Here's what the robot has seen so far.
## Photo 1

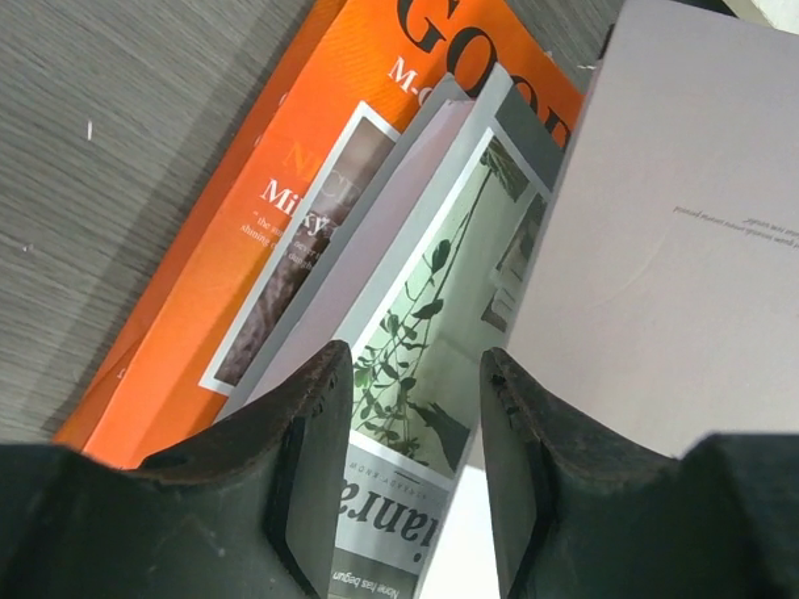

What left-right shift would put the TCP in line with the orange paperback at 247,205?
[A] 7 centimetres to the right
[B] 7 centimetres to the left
[B] 7 centimetres to the left
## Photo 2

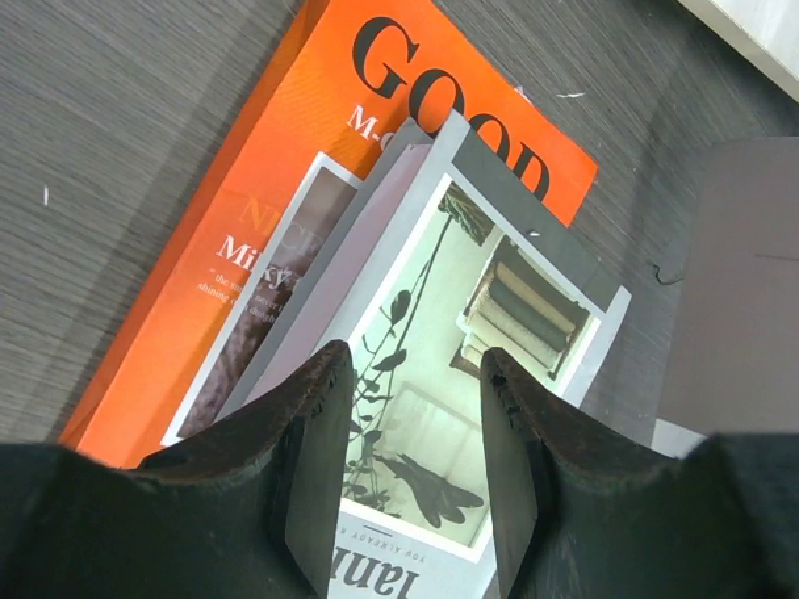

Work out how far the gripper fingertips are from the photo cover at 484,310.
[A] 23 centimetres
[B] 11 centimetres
[B] 11 centimetres
